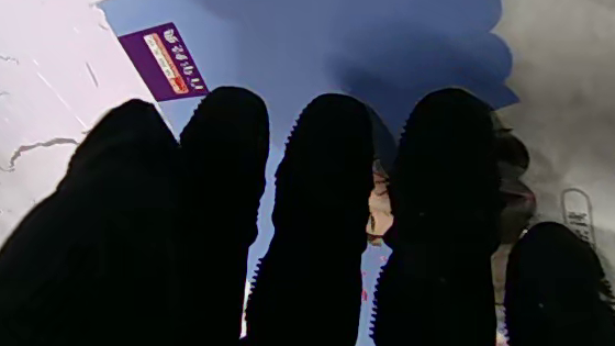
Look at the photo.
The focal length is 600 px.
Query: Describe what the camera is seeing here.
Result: Dark, ridged gripper fingers reach over a flat blue item with a scalloped edge, lying on a pale surface.
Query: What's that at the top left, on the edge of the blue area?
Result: It's a purple label with white characters and a red and white patch.
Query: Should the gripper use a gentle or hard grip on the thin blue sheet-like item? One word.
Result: Gentle
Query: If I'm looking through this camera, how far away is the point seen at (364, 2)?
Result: Roughly 5.0 inches
